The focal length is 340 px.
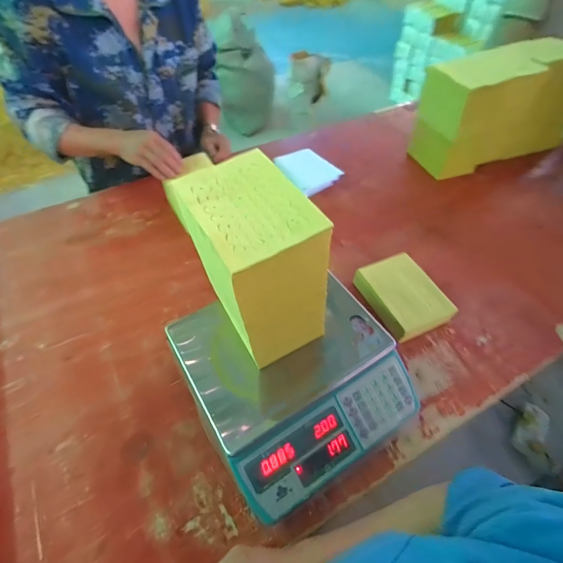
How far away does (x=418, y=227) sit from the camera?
791 millimetres

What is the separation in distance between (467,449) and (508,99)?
113.4cm

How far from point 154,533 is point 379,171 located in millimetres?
945

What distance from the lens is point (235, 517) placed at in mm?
473

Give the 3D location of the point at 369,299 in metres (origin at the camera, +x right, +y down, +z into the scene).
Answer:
(0.175, 0.036, 0.671)

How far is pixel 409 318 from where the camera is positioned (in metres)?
0.61

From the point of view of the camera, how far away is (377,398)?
0.51 metres

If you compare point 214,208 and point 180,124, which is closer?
point 214,208

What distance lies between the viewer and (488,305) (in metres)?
0.71

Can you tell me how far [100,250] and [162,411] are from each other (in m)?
0.42

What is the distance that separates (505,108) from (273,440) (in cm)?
96.1

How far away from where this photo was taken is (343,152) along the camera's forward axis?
1.02 m

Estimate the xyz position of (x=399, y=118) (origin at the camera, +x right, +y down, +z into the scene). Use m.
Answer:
(0.455, -0.627, 1.306)

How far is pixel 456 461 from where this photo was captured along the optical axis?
1.18 meters

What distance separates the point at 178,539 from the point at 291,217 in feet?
1.50

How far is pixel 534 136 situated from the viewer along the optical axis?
0.91 m

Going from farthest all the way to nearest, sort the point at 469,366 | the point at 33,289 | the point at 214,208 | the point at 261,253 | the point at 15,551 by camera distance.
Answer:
the point at 33,289, the point at 469,366, the point at 15,551, the point at 214,208, the point at 261,253

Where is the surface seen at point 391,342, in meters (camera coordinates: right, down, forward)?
(0.171, 0.095, 0.527)

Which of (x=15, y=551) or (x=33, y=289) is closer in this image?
(x=15, y=551)

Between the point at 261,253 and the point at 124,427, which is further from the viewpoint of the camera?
the point at 124,427

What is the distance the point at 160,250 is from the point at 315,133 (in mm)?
601

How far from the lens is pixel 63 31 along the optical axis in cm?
69.5

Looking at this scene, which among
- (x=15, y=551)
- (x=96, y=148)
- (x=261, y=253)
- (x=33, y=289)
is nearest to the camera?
(x=261, y=253)
